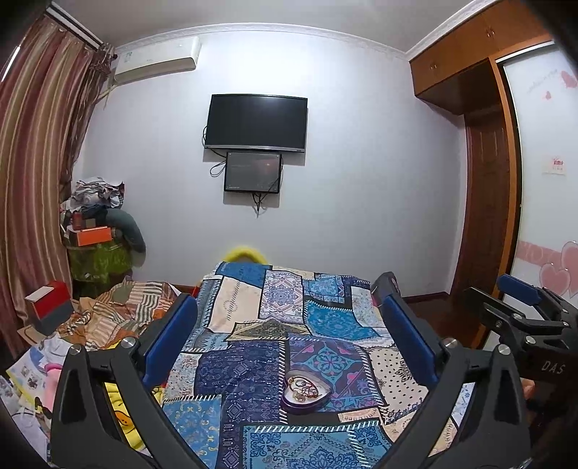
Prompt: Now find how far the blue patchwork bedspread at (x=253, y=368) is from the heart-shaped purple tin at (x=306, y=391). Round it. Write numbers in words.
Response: thirteen centimetres

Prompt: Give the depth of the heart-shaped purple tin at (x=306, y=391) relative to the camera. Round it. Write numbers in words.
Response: thirty-five centimetres

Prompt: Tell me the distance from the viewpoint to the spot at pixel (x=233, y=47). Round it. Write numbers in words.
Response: one hundred thirty-seven centimetres

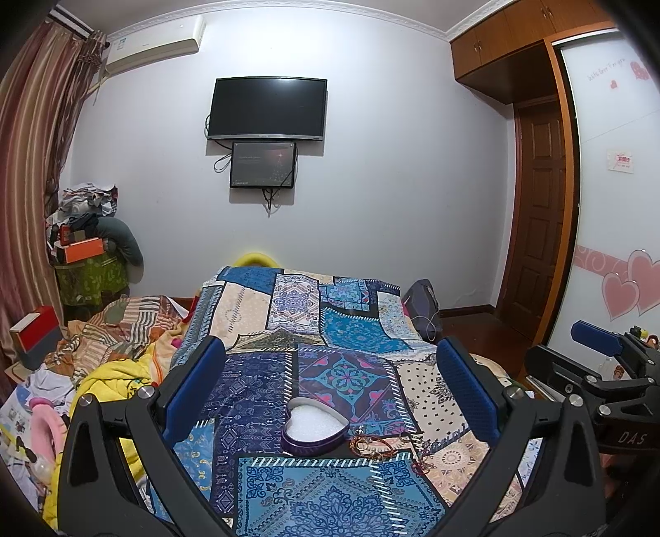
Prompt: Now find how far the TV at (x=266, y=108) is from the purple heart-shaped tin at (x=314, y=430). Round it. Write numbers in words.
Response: one hundred sixty-one centimetres

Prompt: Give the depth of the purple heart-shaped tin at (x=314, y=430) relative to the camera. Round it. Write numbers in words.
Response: thirty-one centimetres

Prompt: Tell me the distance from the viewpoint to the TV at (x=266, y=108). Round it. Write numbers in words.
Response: one hundred thirty-one centimetres

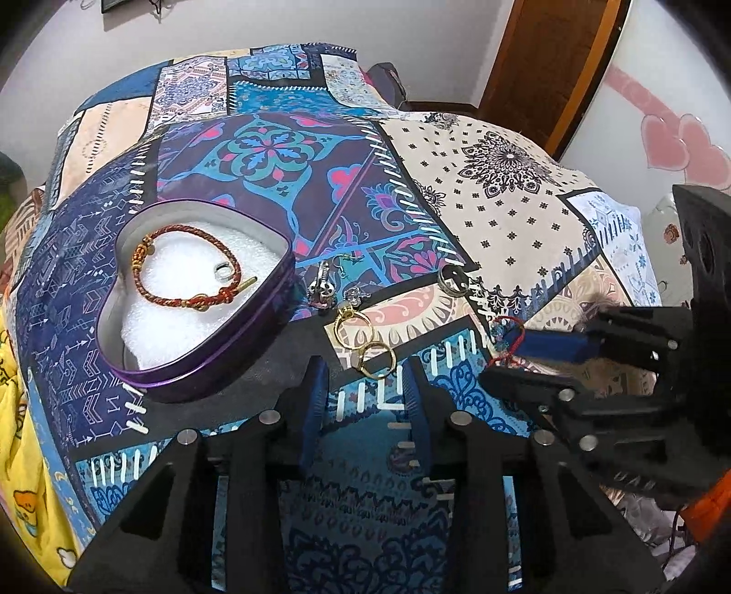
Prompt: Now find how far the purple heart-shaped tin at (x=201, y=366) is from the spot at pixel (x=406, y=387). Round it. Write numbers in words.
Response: eight centimetres

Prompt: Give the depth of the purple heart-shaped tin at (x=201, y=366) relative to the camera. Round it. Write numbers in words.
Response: nine centimetres

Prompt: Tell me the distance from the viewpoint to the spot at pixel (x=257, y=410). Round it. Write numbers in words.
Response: eleven centimetres

